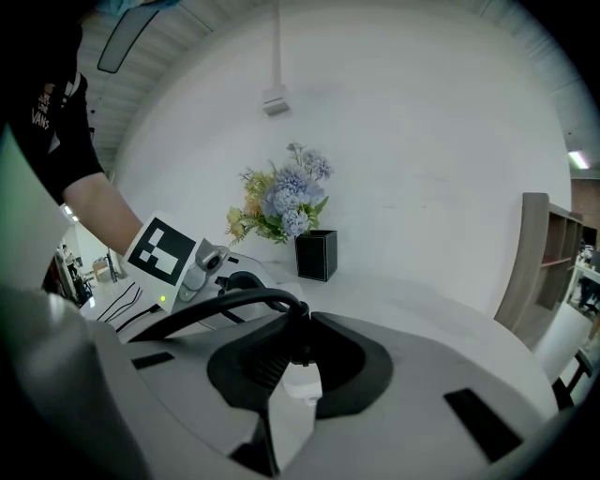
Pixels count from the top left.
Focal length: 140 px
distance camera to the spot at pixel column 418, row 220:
0.359 metres
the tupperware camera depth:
not visible
